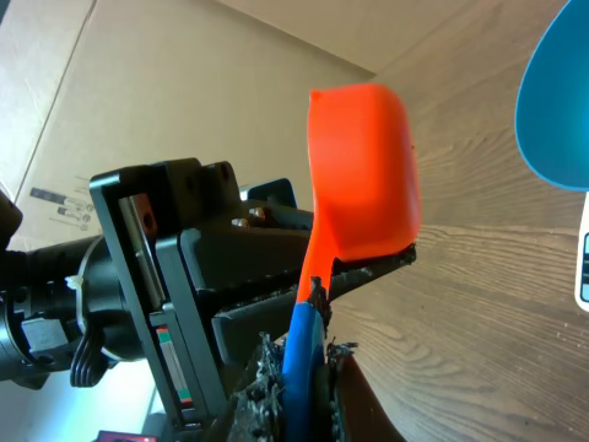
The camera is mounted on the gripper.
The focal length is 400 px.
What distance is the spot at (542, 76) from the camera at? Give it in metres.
I'd estimate 0.303 metres.
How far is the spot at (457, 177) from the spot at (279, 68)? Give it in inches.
Straight line: 23.8 inches.
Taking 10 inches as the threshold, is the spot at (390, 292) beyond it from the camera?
yes
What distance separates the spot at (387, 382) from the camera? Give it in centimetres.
Maybe 56.3 centimetres.
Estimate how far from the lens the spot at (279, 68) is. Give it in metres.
Depth: 0.979 metres.
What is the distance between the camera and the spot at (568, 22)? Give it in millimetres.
Approximately 286 millimetres.
